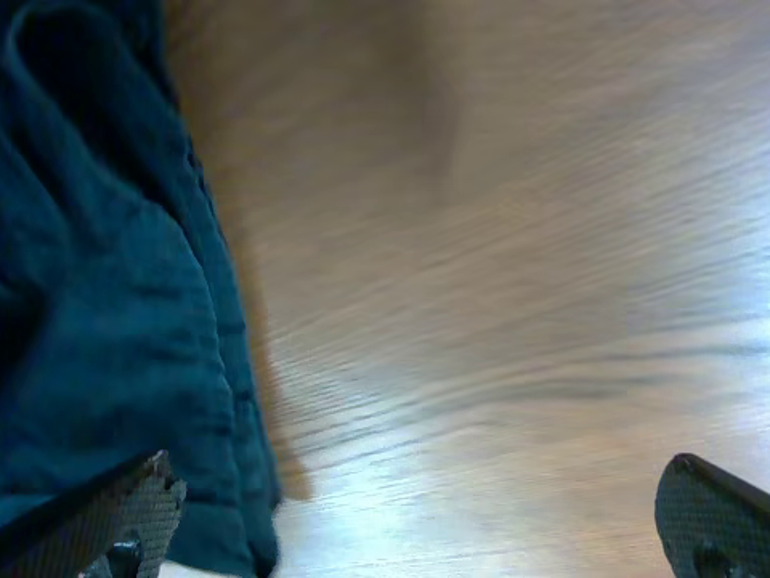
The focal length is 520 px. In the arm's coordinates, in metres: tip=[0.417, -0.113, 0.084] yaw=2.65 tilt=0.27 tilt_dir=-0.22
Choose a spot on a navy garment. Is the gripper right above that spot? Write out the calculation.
Navy garment: at (81, 363)
Going straight down, the gripper lands at: (489, 264)
Error right in the image ≈ -0.191 m
Error up in the image ≈ -0.076 m
Image right, in the arm's axes = (cos(yaw), sin(yaw)) = (cos(2.65), sin(2.65)) = (-0.882, 0.472)
Image up, in the arm's axes = (-sin(yaw), cos(yaw)) = (-0.472, -0.882)
Move = error right · image right + error up · image up = -0.191 · (-0.882, 0.472) + (-0.076) · (-0.472, -0.882) = (0.204, -0.023) m
Target = tip + move = (0.417, -0.113) + (0.204, -0.023) = (0.621, -0.136) m
Length of the move = √(0.204² + (-0.023)²) = 0.205 m
Lined up (within 0.02 m)? 0.205 ≥ 0.02, so no
